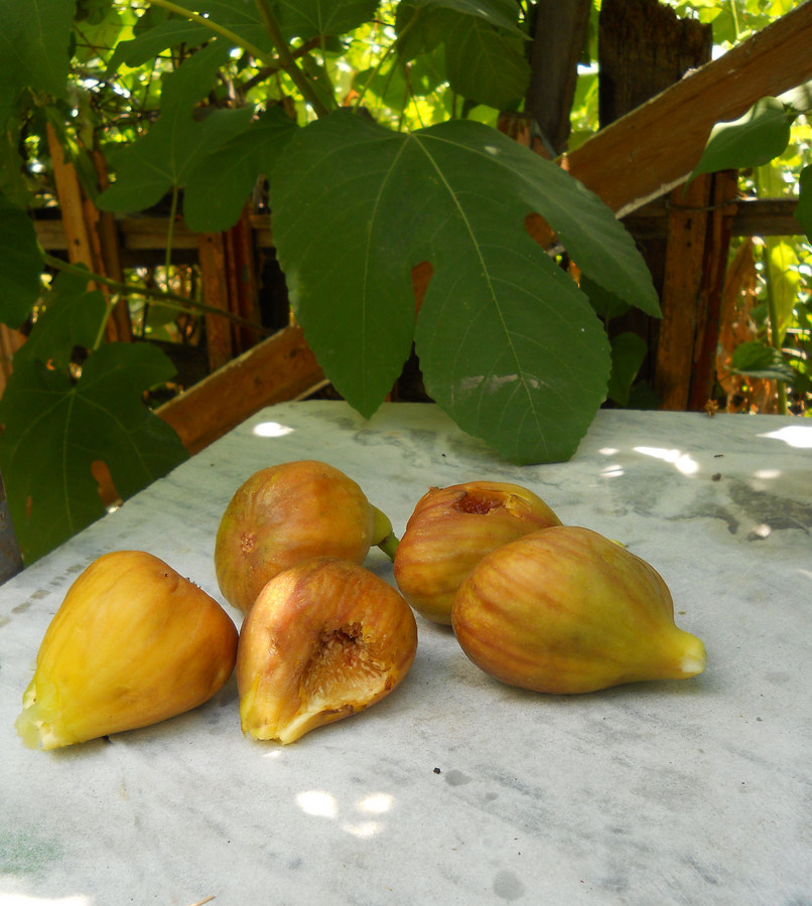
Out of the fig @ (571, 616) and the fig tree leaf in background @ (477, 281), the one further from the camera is the fig tree leaf in background.
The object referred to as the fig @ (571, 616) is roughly 70 millimetres long.
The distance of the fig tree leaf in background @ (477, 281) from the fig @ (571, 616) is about 186 millimetres.
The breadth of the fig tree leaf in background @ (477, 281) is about 154 millimetres.
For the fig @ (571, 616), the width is 47 millimetres.
